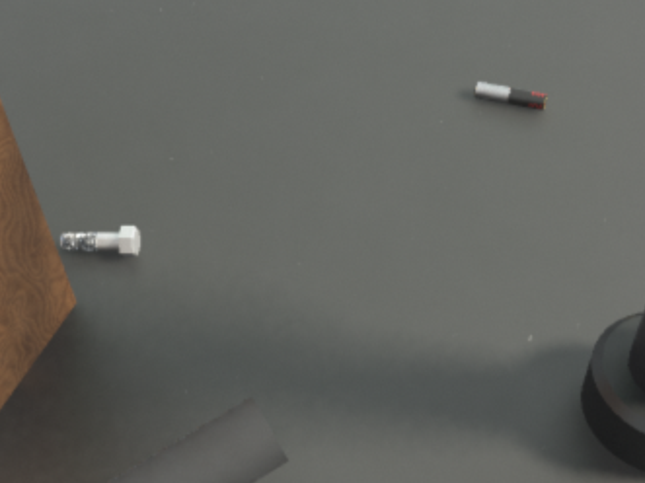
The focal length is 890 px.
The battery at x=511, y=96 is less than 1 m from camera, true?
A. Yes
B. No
A
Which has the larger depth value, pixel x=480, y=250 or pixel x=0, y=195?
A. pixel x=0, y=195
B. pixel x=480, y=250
B
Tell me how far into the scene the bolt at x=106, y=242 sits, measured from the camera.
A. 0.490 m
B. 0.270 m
A
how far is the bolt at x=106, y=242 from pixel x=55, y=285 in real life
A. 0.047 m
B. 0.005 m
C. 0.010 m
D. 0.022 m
A
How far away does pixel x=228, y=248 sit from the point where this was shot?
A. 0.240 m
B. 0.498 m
B
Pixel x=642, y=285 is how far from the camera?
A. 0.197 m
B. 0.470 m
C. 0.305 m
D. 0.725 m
B
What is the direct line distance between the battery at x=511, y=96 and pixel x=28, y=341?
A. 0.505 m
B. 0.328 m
B
